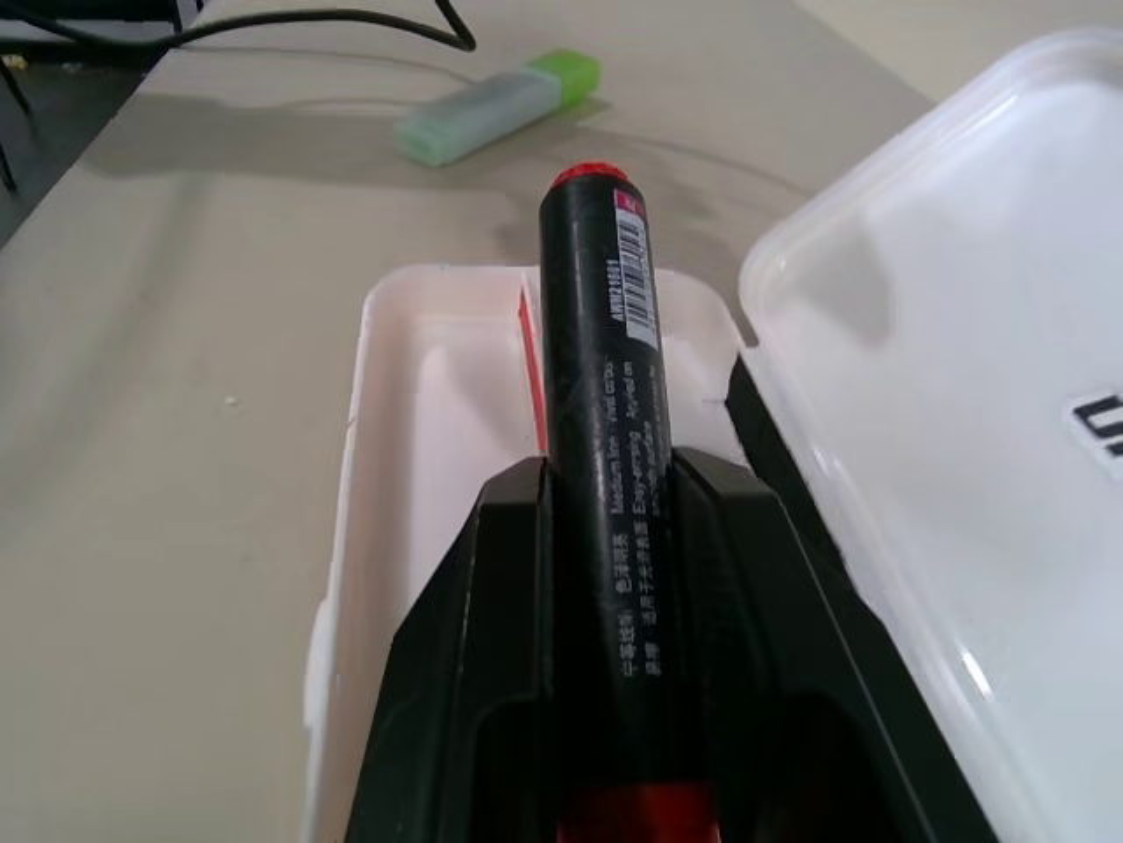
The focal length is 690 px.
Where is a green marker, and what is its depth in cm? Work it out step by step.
Position in the image: (497, 106)
Edges: (487, 77), (510, 134)
Size in pixels = sqrt((510 - 487)**2 + (134 - 77)**2) = 61 px
Actual size ~ 2.4 cm
Depth = focal length * actual size / size in pixels = 690 * 2.4 / 61 = 27.1 cm
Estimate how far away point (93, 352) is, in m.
0.169
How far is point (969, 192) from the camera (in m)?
0.138
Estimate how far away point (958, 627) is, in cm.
10.2
